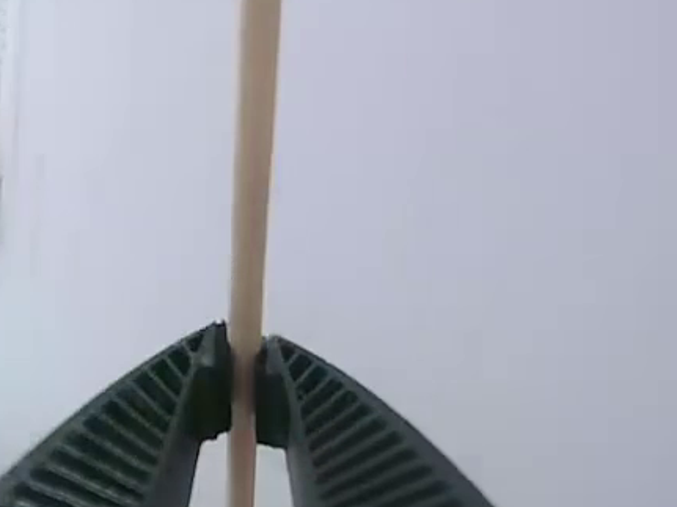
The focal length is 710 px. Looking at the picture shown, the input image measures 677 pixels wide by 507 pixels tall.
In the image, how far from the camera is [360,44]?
0.437 m

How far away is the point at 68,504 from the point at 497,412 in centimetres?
38.2

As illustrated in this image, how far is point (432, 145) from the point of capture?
430 mm

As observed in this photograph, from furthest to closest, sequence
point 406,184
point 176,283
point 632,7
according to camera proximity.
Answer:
point 176,283
point 406,184
point 632,7

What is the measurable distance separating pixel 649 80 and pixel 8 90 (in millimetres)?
473

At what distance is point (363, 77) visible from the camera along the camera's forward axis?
0.440 meters

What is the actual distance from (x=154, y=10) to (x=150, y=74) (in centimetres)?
4.6

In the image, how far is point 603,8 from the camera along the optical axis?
380mm

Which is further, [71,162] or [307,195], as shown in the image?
[71,162]

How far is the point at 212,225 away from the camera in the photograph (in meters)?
0.501

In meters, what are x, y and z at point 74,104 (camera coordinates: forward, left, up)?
(0.539, 0.207, 0.117)

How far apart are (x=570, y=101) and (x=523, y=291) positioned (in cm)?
10.9

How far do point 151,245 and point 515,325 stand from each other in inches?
10.44

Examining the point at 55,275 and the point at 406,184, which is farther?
the point at 55,275

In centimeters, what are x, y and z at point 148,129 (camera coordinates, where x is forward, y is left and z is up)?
(51.3, 14.0, 9.1)

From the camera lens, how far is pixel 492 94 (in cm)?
41.1

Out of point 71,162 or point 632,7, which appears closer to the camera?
point 632,7

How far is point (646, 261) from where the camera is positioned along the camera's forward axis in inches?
15.47

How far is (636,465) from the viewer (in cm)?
41.0

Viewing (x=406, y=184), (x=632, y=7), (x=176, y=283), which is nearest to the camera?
(x=632, y=7)

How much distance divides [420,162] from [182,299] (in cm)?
20.5

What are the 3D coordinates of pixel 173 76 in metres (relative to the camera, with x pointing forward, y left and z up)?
(0.498, 0.118, 0.128)

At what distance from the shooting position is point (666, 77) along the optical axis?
1.229 ft
